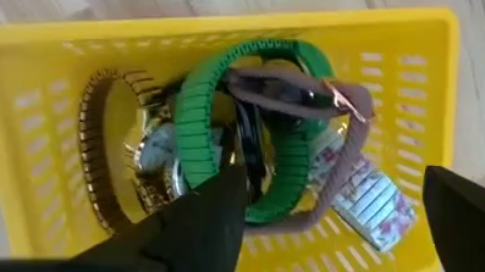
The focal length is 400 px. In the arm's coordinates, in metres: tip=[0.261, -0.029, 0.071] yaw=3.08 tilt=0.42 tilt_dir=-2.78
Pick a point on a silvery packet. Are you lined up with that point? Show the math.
Silvery packet: at (369, 201)
Where the gripper would land: (280, 140)
Gap right in the picture: about 0.033 m
Gap up in the picture: about -0.025 m
Picture right, in the arm's axes = (cos(yaw), sin(yaw)) = (cos(3.08), sin(3.08)) = (-0.998, 0.062)
Picture up, in the arm's axes = (-sin(yaw), cos(yaw)) = (-0.062, -0.998)
Move = gap right * picture right + gap up * picture up = 0.033 * (-0.998, 0.062) + (-0.025) * (-0.062, -0.998) = (-0.031, 0.027) m
Goal = tip + move = (0.261, -0.029) + (-0.031, 0.027) = (0.230, -0.002) m
Distance to move = sqrt((-0.031)^2 + 0.027^2) = 0.041 m
Lined up (within 0.02 m)? 0.041 >= 0.02, so no
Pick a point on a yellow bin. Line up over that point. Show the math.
Yellow bin: at (213, 31)
Where the gripper would land: (280, 140)
Gap right in the picture: about -0.028 m
Gap up in the picture: about 0.040 m
Picture right, in the arm's axes = (cos(yaw), sin(yaw)) = (cos(3.08), sin(3.08)) = (-0.998, 0.062)
Picture up, in the arm's axes = (-sin(yaw), cos(yaw)) = (-0.062, -0.998)
Move = gap right * picture right + gap up * picture up = -0.028 * (-0.998, 0.062) + 0.040 * (-0.062, -0.998) = (0.025, -0.042) m
Goal = tip + move = (0.261, -0.029) + (0.025, -0.042) = (0.286, -0.071) m
Distance to move = sqrt(0.025^2 + (-0.042)^2) = 0.049 m
Lined up before moving (within 0.02 m)? 0.049 >= 0.02, so no
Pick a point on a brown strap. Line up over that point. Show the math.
Brown strap: at (353, 132)
Where the gripper would land: (280, 140)
Gap right in the picture: about 0.017 m
Gap up in the picture: about 0.007 m
Picture right, in the arm's axes = (cos(yaw), sin(yaw)) = (cos(3.08), sin(3.08)) = (-0.998, 0.062)
Picture up, in the arm's axes = (-sin(yaw), cos(yaw)) = (-0.062, -0.998)
Move = gap right * picture right + gap up * picture up = 0.017 * (-0.998, 0.062) + 0.007 * (-0.062, -0.998) = (-0.017, -0.006) m
Goal = tip + move = (0.261, -0.029) + (-0.017, -0.006) = (0.244, -0.035) m
Distance to move = sqrt((-0.017)^2 + (-0.006)^2) = 0.018 m
Lined up before moving (within 0.02 m)? 0.018 < 0.02, so yes
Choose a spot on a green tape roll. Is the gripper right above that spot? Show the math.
Green tape roll: at (200, 101)
Where the gripper would land: (280, 140)
Gap right in the picture: about -0.031 m
Gap up in the picture: about 0.018 m
Picture right, in the arm's axes = (cos(yaw), sin(yaw)) = (cos(3.08), sin(3.08)) = (-0.998, 0.062)
Picture up, in the arm's axes = (-sin(yaw), cos(yaw)) = (-0.062, -0.998)
Move = gap right * picture right + gap up * picture up = -0.031 * (-0.998, 0.062) + 0.018 * (-0.062, -0.998) = (0.030, -0.020) m
Goal = tip + move = (0.261, -0.029) + (0.030, -0.020) = (0.291, -0.049) m
Distance to move = sqrt(0.030^2 + (-0.020)^2) = 0.036 m
Lined up (within 0.02 m)? 0.036 >= 0.02, so no
